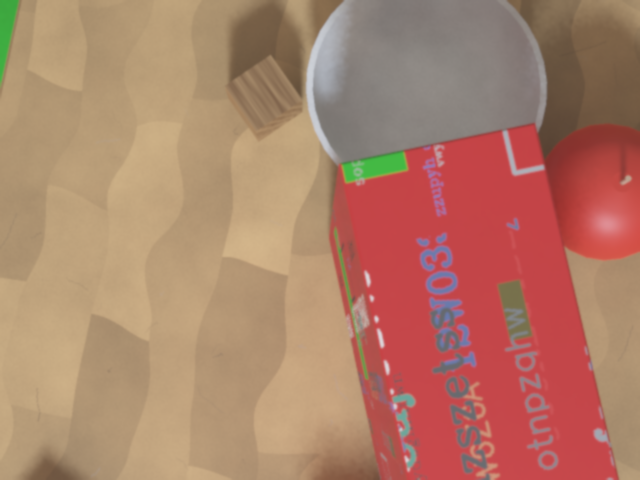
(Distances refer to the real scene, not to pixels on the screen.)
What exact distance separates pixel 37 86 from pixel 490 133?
29.8 centimetres

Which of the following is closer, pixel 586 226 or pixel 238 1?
pixel 586 226

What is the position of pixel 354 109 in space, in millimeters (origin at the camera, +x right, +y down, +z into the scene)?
(17, -65, 586)

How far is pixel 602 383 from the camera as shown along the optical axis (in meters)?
0.578

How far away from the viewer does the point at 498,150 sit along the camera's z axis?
371 mm

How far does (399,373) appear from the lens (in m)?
0.364

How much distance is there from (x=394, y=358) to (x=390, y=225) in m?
0.042

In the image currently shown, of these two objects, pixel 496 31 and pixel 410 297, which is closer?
pixel 410 297

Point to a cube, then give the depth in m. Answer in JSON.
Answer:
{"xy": [264, 98], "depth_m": 0.565}

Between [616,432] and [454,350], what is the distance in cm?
24.3

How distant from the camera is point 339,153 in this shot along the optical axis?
1.854 feet

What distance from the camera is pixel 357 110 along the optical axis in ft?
1.925

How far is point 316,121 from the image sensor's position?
1.831 ft

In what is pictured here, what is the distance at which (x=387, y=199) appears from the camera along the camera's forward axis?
14.55 inches

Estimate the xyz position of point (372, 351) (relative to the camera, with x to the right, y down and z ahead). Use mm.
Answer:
(18, 38, 405)

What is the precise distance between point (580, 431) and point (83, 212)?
0.307 meters

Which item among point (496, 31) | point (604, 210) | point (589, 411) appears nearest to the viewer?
point (589, 411)

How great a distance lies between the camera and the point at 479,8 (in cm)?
57.7
